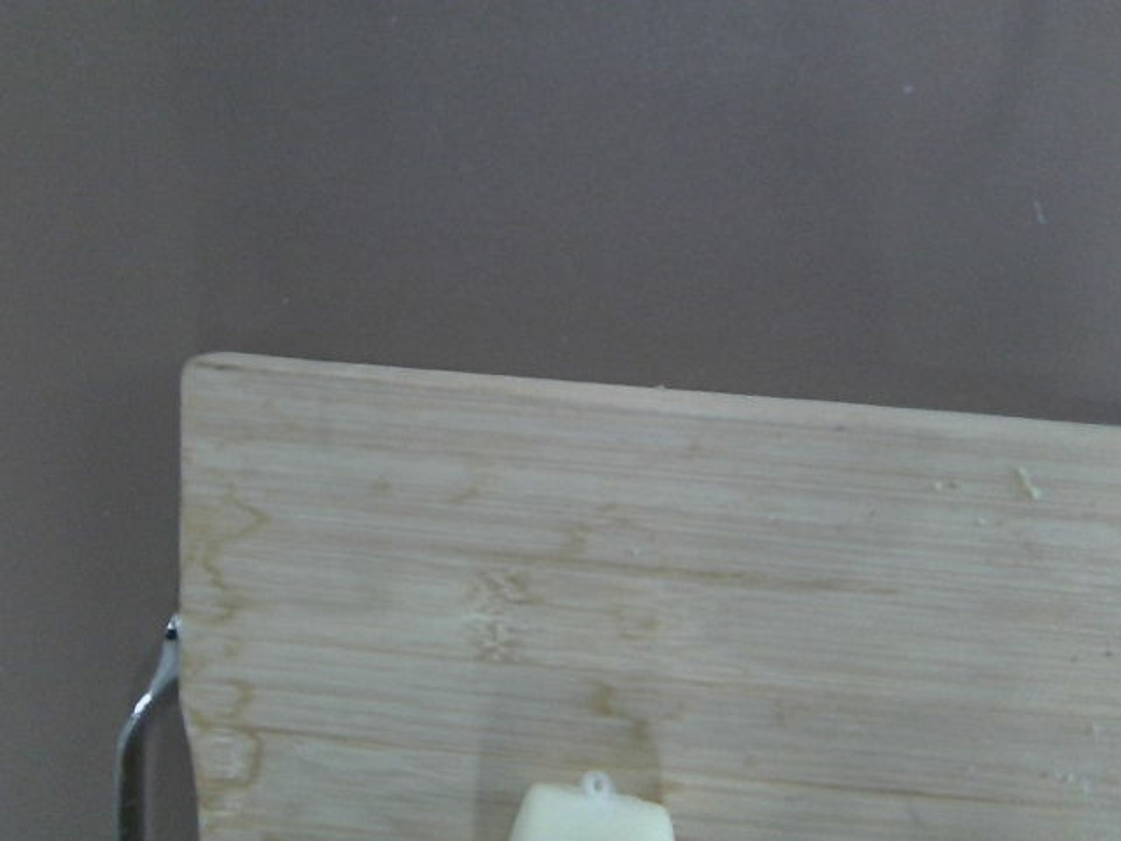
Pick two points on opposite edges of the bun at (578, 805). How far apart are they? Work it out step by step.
Real span ≈ 3.2 cm
Endpoints: (521, 805), (662, 805)
Span in the image = 662 - 521 = 141 px
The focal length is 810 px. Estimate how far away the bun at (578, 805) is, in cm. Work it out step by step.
Depth = focal length * real span / span in the image = 810 * 3.2 / 141 = 18.4 cm
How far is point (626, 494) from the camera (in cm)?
17.5
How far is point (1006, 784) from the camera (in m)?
0.18
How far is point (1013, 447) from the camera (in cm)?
17.2
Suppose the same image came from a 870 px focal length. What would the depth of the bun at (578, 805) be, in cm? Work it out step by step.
Depth = focal length * real span / span in the image = 870 * 3.2 / 141 = 19.7 cm
